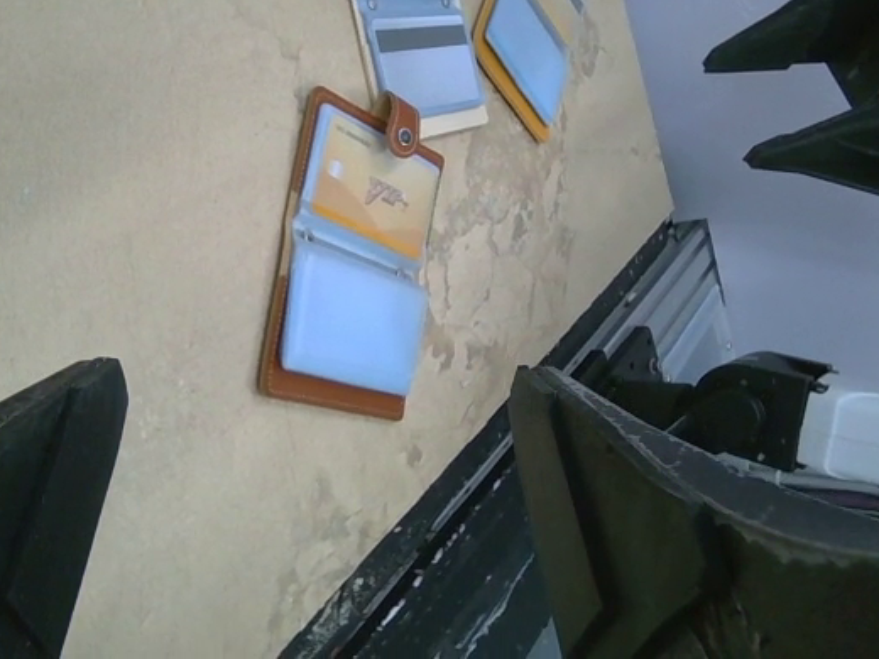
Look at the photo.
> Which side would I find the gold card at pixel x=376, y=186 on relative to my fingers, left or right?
Right for the gold card at pixel x=376, y=186.
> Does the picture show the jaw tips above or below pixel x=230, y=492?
In the picture, the jaw tips are above pixel x=230, y=492.
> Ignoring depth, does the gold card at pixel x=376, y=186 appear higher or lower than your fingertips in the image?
In the image, the gold card at pixel x=376, y=186 appears higher than the fingertips.
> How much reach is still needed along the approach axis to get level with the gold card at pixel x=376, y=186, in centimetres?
Close to 21.1 centimetres.
